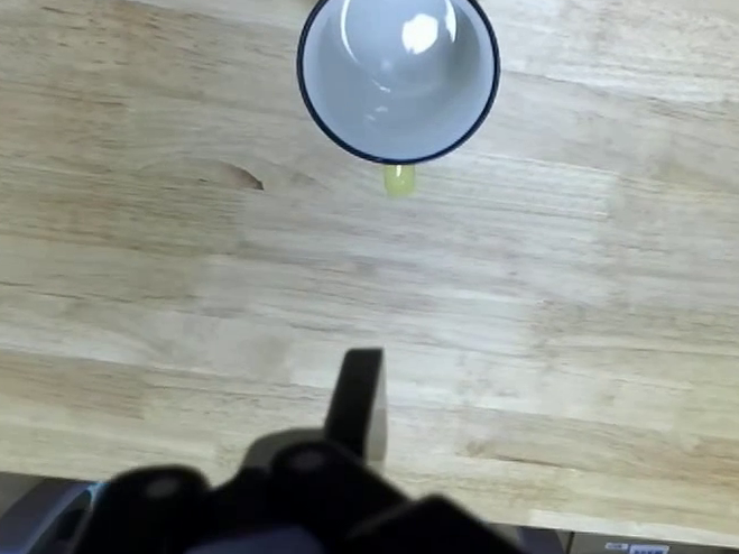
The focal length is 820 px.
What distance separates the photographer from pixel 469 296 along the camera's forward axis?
561 millimetres

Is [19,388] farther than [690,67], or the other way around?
[19,388]

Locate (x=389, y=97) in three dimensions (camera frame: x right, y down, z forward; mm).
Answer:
(12, -101, 465)

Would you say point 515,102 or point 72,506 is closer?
point 515,102

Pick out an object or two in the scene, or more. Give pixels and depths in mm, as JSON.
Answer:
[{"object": "mug", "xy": [397, 64], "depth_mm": 469}]

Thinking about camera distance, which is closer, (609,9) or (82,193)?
(609,9)

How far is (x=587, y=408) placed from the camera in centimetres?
61.1

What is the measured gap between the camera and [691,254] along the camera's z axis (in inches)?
21.11

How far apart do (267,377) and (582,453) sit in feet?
0.826

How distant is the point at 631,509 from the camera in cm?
66.8

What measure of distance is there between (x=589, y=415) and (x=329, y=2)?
37.8 centimetres

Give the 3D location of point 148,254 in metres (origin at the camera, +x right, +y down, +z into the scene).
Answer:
(-0.142, -0.015, 0.555)

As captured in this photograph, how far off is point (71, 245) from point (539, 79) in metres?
0.316

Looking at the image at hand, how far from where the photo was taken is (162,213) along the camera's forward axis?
538 mm

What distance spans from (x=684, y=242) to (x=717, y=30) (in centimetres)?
14.1

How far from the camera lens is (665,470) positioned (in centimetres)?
64.3

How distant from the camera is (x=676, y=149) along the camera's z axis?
0.497 meters

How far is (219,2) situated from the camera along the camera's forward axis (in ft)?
1.531
